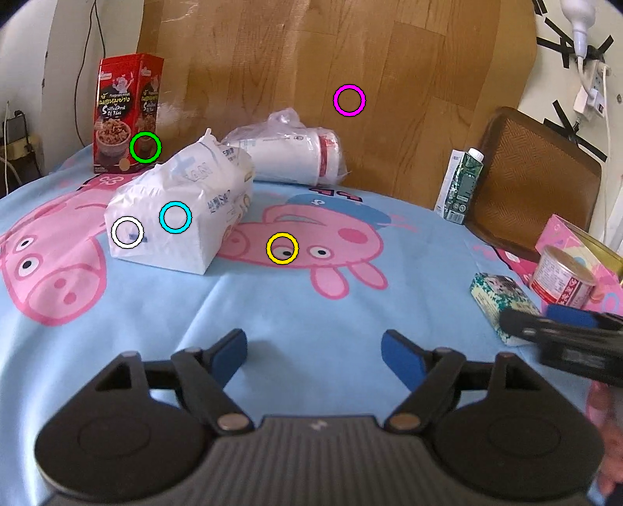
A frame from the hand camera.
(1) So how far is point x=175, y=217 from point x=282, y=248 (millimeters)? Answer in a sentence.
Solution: The distance separating point x=175, y=217 and point x=282, y=248 is roughly 100 millimeters.
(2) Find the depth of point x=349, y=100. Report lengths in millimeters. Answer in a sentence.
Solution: From the viewpoint of this photo, point x=349, y=100 is 420 millimeters away.
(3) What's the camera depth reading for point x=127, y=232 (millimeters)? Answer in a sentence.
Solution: The camera is separated from point x=127, y=232 by 172 millimeters.
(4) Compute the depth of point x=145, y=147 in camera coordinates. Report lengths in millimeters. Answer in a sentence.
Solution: The distance between the lens and point x=145, y=147 is 366 millimeters.
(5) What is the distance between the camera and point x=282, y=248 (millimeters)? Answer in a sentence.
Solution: The range from the camera to point x=282, y=248 is 244 millimeters.
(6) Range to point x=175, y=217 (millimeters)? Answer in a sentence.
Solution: The z-distance from the camera to point x=175, y=217 is 166 millimeters.
